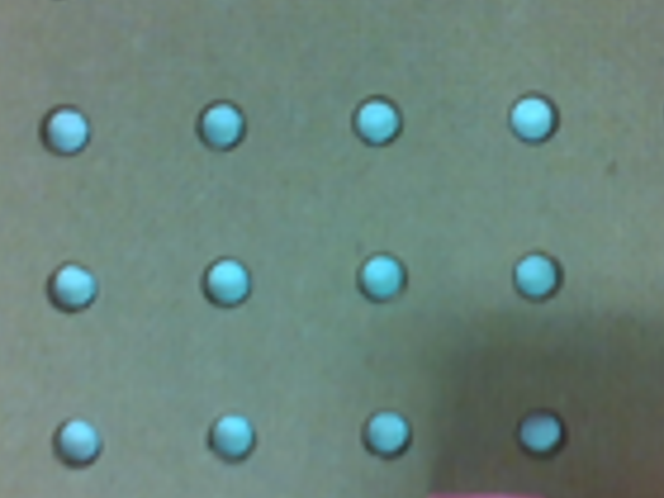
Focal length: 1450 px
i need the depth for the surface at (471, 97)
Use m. 0.233 m.
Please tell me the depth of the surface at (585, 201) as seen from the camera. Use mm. 232 mm.
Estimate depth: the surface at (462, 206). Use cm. 23.3 cm.
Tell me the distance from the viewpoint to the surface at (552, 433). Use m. 0.236 m.
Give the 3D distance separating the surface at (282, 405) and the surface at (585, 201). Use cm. 5.9 cm.
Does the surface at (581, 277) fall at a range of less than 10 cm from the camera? No.
